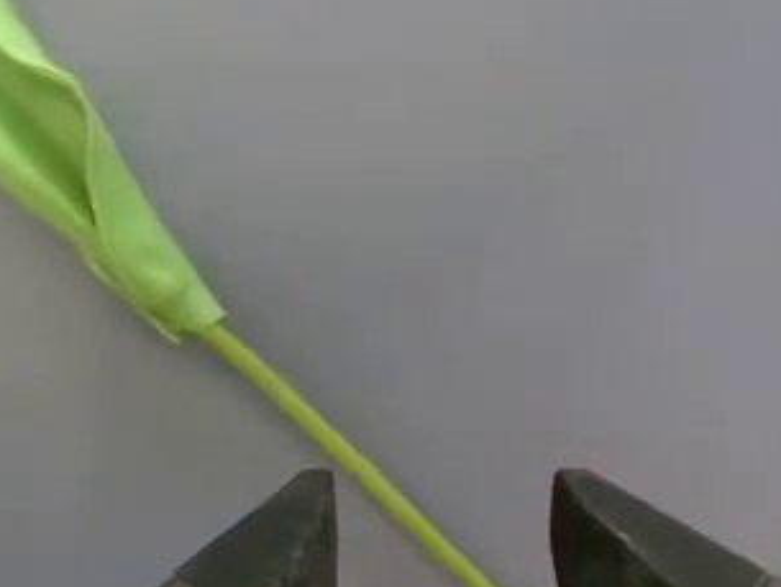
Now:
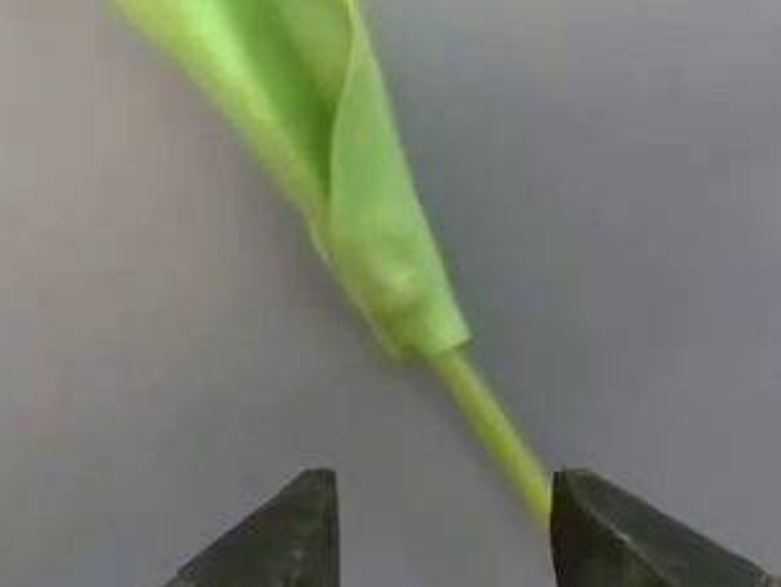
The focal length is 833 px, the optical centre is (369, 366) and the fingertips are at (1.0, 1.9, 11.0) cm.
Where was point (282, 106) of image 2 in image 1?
[43, 168]
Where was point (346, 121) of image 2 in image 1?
[94, 172]
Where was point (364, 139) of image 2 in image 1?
[110, 182]
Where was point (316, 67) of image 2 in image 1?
[63, 143]
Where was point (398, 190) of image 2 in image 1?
[143, 214]
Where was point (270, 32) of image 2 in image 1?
[23, 123]
